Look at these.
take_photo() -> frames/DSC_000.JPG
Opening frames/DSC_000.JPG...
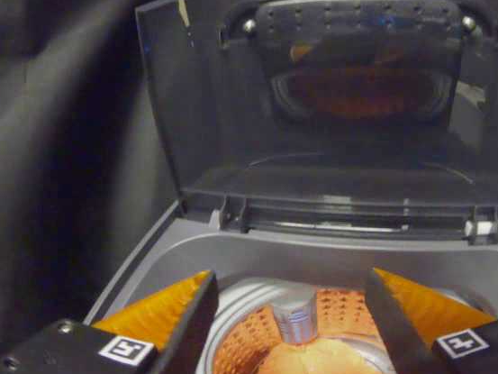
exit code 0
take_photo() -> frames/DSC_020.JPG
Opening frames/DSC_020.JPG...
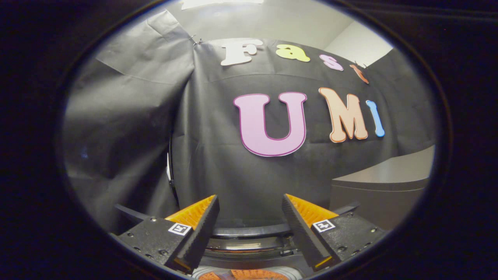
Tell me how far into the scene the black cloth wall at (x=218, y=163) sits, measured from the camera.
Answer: Roughly 18.7 inches from the viewpoint.
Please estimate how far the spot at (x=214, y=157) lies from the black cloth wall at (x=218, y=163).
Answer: approx 1.1 inches
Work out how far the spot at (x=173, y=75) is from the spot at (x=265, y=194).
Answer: My estimate is 26.7 inches.
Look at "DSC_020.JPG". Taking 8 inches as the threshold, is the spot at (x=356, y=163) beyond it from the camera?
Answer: Yes
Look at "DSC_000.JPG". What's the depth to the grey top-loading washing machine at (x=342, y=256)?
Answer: Roughly 9.4 inches.
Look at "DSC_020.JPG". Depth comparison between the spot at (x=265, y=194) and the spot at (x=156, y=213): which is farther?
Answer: Looks like the spot at (x=265, y=194).
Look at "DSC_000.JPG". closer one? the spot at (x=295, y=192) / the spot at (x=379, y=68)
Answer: It's the spot at (x=379, y=68).
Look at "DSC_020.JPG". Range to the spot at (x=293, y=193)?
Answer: 18.0 inches or so.
